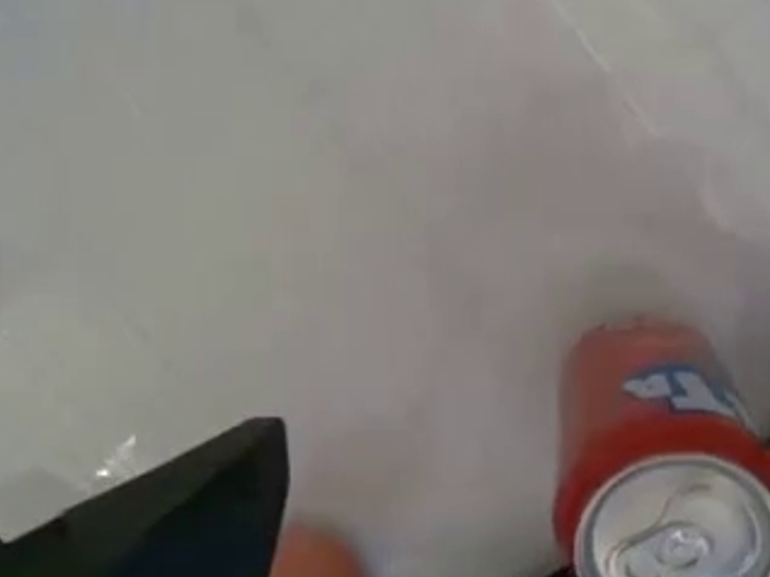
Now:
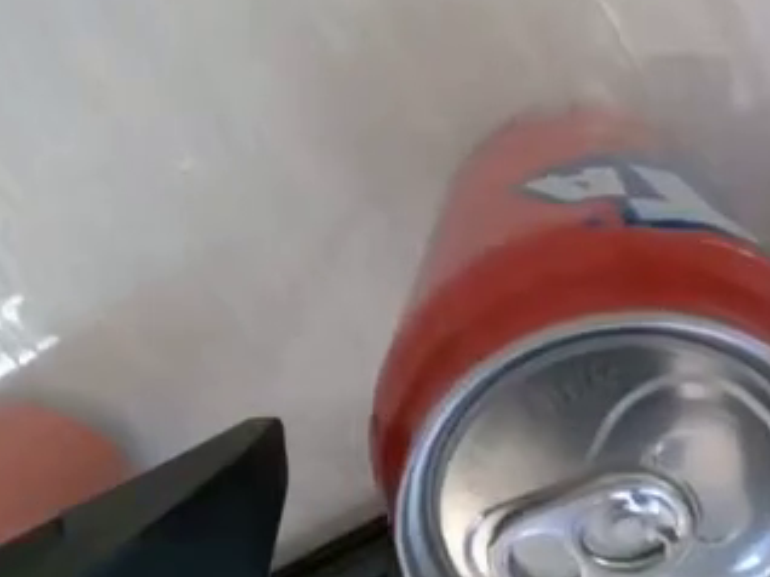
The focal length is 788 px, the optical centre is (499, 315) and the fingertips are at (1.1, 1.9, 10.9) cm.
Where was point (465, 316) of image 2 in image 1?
[598, 463]
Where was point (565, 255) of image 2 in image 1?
[642, 431]
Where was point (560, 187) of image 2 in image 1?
[638, 388]
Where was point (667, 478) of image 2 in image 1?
[697, 527]
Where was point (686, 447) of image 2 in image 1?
[705, 513]
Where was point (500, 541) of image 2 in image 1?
[621, 559]
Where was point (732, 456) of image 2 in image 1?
[727, 517]
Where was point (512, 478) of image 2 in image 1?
[626, 528]
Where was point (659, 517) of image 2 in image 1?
[694, 545]
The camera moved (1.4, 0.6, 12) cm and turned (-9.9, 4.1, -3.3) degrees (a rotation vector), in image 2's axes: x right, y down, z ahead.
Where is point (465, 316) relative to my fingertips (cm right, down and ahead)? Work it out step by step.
Match in image 1: (598, 463)
Lens distortion: small
Corrected for the turn = (598, 463) rotated by (9.9, -4.1, 3.3) degrees = (535, 328)
Parallax in x = 535 - 465 = 70 px
Pixels from centre = 535 - 499 = 36 px
Depth = (focal length × move right - pixels from centre × move ahead) / parallax = (788 × 1.4 - 36 × 12) / 70 = (1103.2 - 432) / 70 = 671.2 / 70 = 9.6 cm
Right of the camera = (x - centre x) × depth / focal length = (465 - 499) × 9.6 / 788 = -0.4 cm
Down from the camera = (y - centre y) × depth / focal length = (316 - 315) × 9.6 / 788 = 0.0 cm
From the fingertips = (right, down, depth) - fingertips = (-0.4, 0.0, 9.6) - (1.1, 1.9, 10.9) = (-1.5, -1.9, -1.3) cm
Would the fingertips close on that exact spot? no
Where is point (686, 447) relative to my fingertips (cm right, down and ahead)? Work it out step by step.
Match in image 1: (705, 513)
Lens distortion: too large to triangulate
Estimated depth ≈ 9.0 cm
Right of the camera = (x - centre x) × depth / focal length = (686 - 499) × 9.0 / 788 = 2.1 cm
Down from the camera = (y - centre y) × depth / focal length = (447 - 315) × 9.0 / 788 = 1.5 cm
From the fingertips = (right, down, depth) - fingertips = (2.1, 1.5, 9.0) - (1.1, 1.9, 10.9) = (1.0, -0.4, -1.9) cm
Would the fingertips close on that exact spot? maybe
